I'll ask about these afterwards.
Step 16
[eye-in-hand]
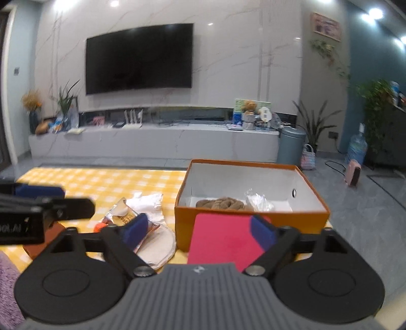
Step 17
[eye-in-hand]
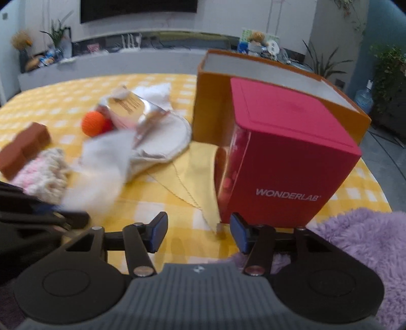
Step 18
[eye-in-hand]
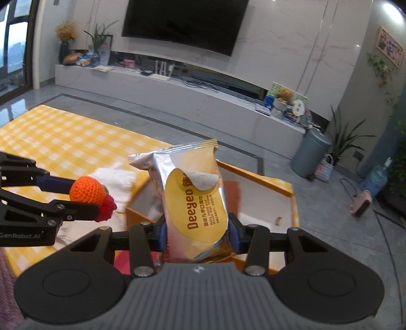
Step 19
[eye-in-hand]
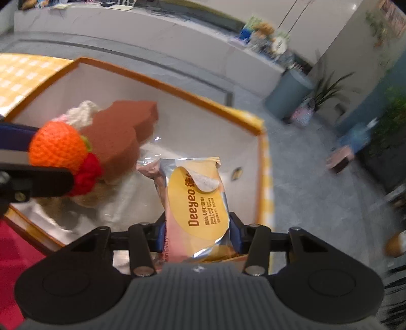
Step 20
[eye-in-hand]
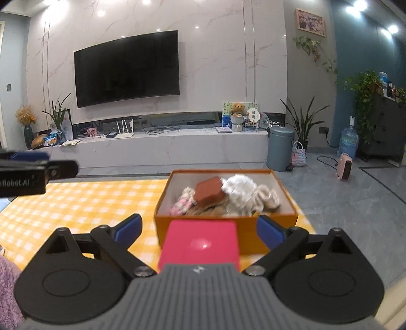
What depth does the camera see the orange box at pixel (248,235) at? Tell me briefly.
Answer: About 14.2 in.
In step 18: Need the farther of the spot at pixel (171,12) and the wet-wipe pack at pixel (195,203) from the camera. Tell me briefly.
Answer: Probably the spot at pixel (171,12).
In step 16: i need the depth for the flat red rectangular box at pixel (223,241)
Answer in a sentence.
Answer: It's roughly 9.4 in from the lens.
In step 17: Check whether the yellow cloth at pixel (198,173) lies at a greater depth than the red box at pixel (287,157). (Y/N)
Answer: Y.
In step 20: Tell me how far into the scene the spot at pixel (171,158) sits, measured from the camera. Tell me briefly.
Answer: About 74.0 in.
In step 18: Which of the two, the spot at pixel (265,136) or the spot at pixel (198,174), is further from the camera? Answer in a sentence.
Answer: That's the spot at pixel (265,136).
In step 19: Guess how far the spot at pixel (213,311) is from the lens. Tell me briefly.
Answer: 1.7 in.
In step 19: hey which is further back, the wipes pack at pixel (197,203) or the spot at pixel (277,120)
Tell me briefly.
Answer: Farther: the spot at pixel (277,120)
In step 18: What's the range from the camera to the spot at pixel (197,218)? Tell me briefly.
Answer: Looks like 4.5 in.
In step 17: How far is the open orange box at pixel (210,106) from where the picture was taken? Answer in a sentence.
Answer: I'd say 9.5 in.
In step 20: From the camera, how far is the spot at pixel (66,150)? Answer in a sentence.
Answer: The camera is 70.3 in from the spot at pixel (66,150).
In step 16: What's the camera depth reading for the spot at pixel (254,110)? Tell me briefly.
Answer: Close to 72.0 in.
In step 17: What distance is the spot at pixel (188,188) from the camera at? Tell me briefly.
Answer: Looks like 8.8 in.
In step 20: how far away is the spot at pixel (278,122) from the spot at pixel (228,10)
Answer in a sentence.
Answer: I'd say 53.9 in.
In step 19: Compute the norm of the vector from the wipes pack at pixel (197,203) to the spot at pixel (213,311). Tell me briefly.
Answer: About 3.2 in apart.
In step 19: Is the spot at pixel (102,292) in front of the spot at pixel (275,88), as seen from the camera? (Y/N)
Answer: Y.
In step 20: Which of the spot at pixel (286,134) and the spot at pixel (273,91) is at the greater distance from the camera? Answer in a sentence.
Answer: The spot at pixel (273,91) is deeper.
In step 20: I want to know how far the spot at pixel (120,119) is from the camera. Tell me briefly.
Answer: Maybe 75.9 in.
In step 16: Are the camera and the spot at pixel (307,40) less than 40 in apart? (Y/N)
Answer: N.
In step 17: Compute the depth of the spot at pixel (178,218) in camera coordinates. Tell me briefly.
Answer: 7.6 in, roughly.
